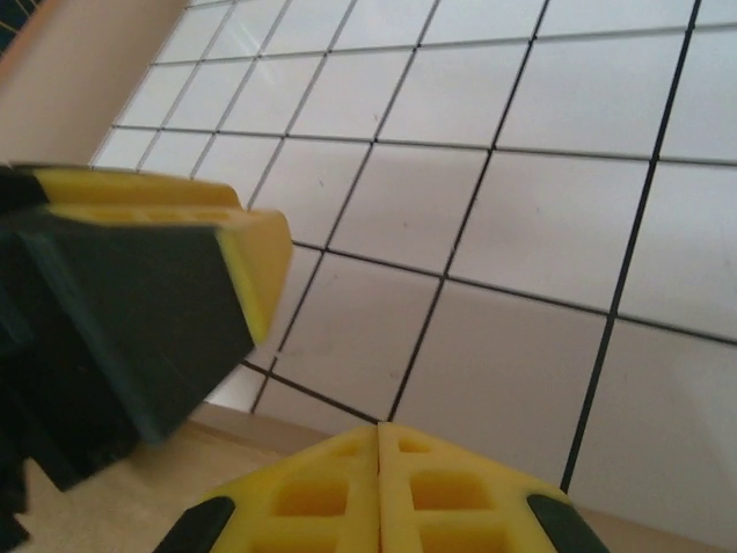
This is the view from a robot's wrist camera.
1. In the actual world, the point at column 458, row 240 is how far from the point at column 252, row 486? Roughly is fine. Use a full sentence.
A string stretched from the point at column 458, row 240 to the point at column 252, row 486 would measure 25 cm.
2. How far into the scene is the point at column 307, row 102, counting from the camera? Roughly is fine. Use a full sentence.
Seen from the camera, the point at column 307, row 102 lies at a depth of 43 cm.
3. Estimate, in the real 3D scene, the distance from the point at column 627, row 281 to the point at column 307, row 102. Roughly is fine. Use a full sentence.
A string stretched from the point at column 627, row 281 to the point at column 307, row 102 would measure 32 cm.
